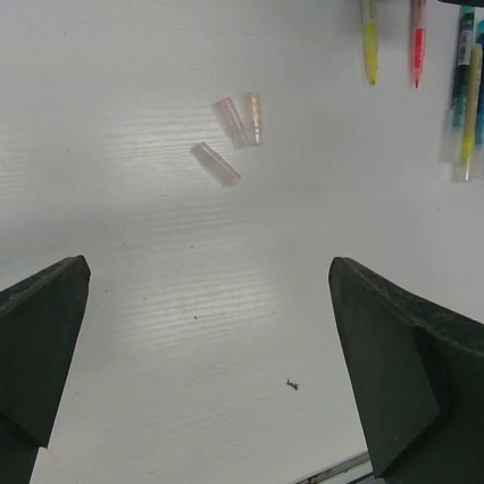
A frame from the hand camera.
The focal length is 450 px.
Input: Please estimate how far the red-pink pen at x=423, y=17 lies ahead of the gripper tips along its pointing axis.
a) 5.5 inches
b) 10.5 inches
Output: b)
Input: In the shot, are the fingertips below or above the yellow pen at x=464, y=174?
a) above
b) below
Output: b)
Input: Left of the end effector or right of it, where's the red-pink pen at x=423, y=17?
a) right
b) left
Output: a)
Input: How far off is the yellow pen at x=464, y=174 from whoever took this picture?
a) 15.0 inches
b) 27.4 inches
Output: a)
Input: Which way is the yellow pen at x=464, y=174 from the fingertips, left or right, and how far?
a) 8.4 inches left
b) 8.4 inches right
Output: b)
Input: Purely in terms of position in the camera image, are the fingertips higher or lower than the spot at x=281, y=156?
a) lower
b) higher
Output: a)
